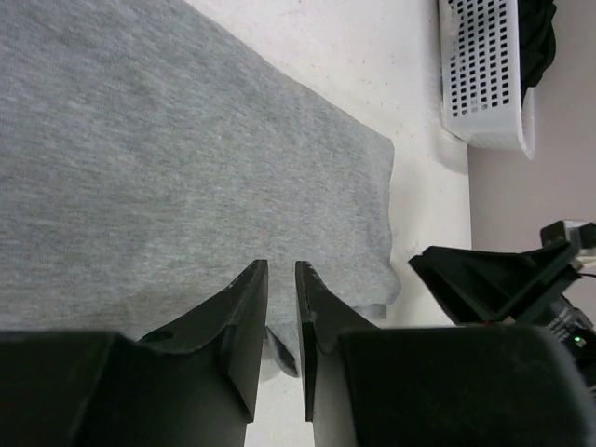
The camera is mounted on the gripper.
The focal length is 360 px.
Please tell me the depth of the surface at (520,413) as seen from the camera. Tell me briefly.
In this image, the depth of the surface at (520,413) is roughly 3 centimetres.
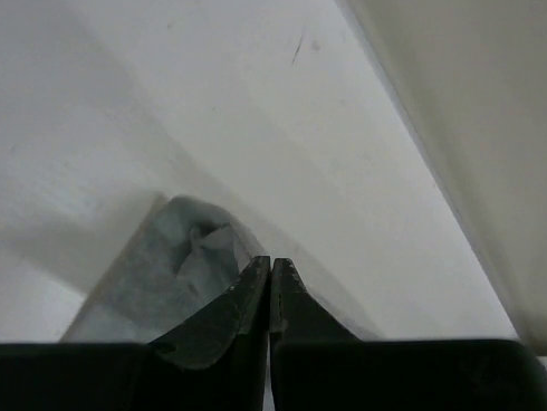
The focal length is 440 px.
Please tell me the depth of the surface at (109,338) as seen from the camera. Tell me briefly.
In this image, the depth of the surface at (109,338) is roughly 21 centimetres.
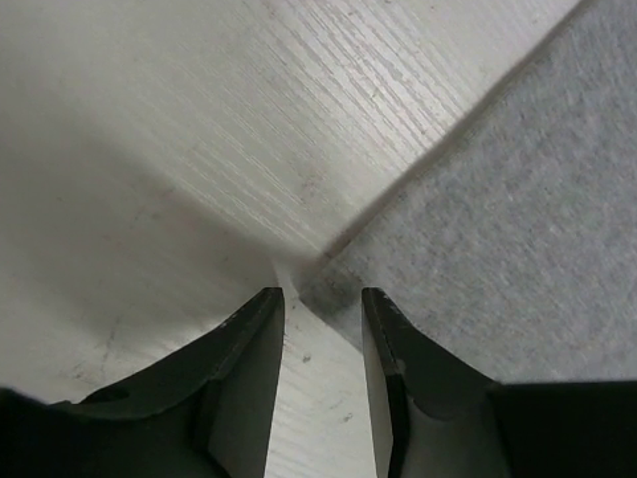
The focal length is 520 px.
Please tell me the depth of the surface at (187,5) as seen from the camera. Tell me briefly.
In this image, the depth of the surface at (187,5) is roughly 12 centimetres.
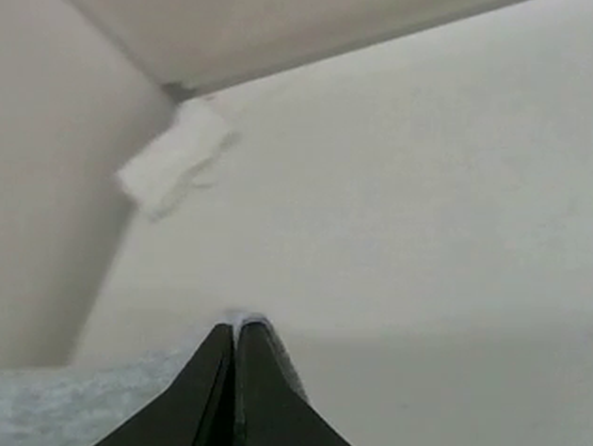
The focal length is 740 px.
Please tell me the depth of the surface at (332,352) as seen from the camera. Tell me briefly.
In this image, the depth of the surface at (332,352) is roughly 64 centimetres.
